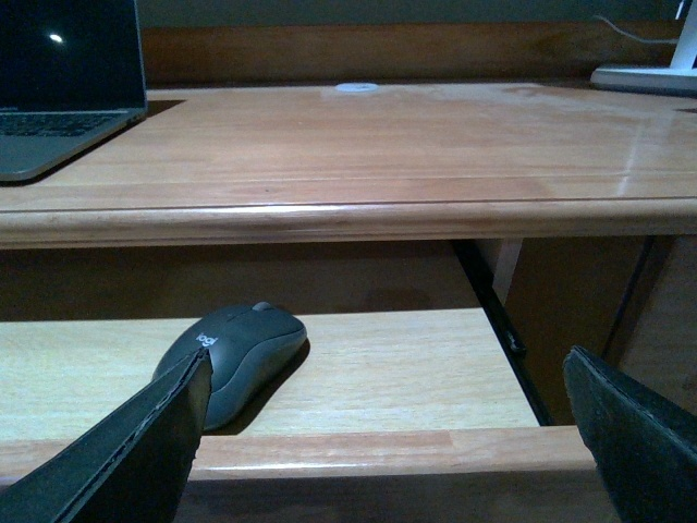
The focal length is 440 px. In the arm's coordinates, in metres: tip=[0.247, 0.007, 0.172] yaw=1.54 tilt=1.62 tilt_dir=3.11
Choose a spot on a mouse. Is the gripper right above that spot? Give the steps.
Mouse: at (234, 349)
Where the gripper would land: (382, 463)
Error right in the image ≈ -0.069 m
Error up in the image ≈ 0.096 m
Image right, in the arm's axes = (cos(yaw), sin(yaw)) = (cos(1.54), sin(1.54)) = (0.031, 1.000)
Image up, in the arm's axes = (-sin(yaw), cos(yaw)) = (-1.000, 0.031)
Move = error right × image right + error up × image up = -0.069 × (0.031, 1.000) + 0.096 × (-1.000, 0.031) = (-0.098, -0.066) m
Target = tip + move = (0.247, 0.007) + (-0.098, -0.066) = (0.149, -0.059) m
Length of the move = √((-0.098)² + (-0.066)²) = 0.118 m
Lined up (within 0.02 m)? 0.118 ≥ 0.02, so no
